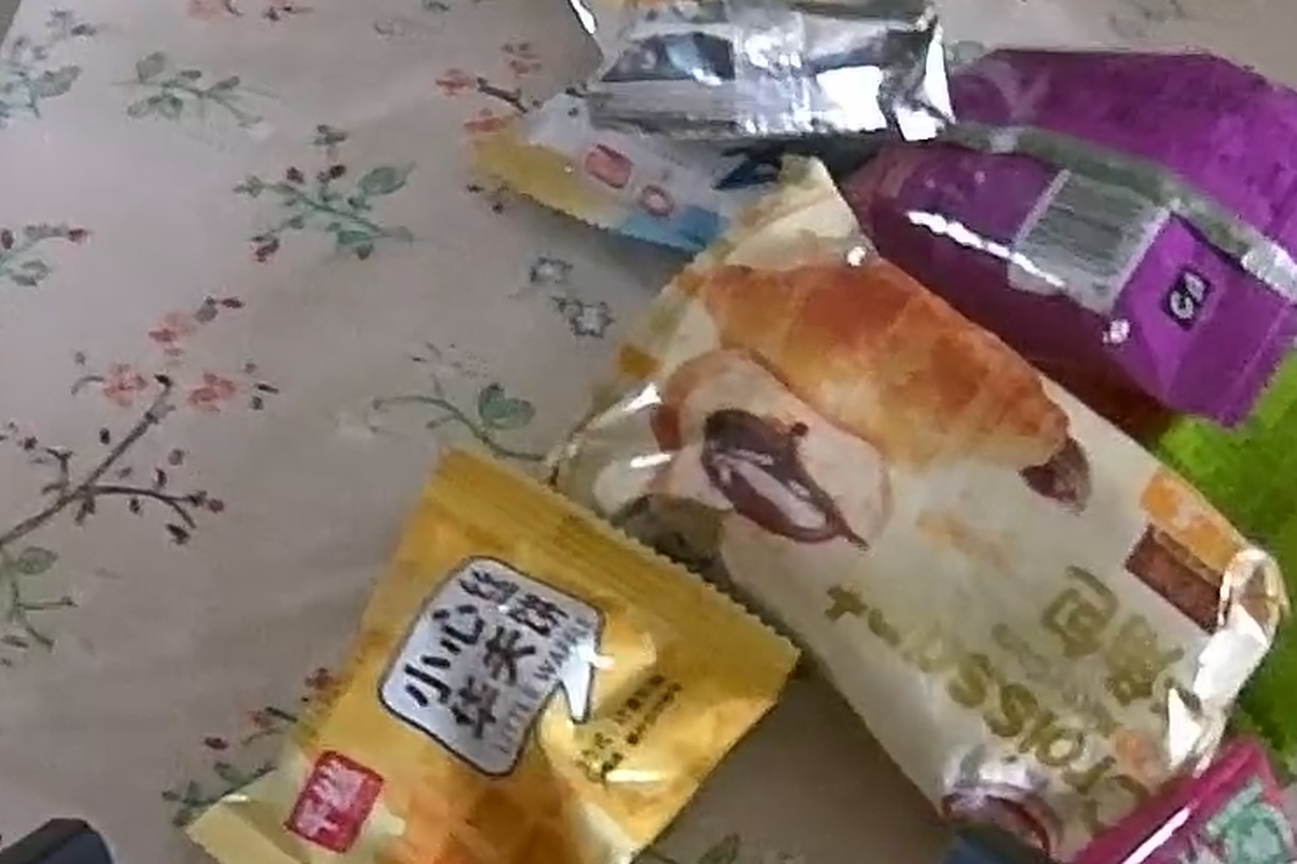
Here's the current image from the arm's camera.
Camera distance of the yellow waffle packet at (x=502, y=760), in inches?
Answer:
I'd estimate 7.7 inches.
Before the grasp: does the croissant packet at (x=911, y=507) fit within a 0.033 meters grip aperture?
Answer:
no
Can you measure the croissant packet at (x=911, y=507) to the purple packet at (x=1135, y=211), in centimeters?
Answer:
Roughly 6.6 centimeters.
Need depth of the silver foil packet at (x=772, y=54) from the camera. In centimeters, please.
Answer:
Around 21.6 centimeters.
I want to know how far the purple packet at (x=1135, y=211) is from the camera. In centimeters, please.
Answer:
Roughly 19.5 centimeters.
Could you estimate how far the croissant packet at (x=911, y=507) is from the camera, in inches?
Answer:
It's roughly 7.5 inches from the lens.
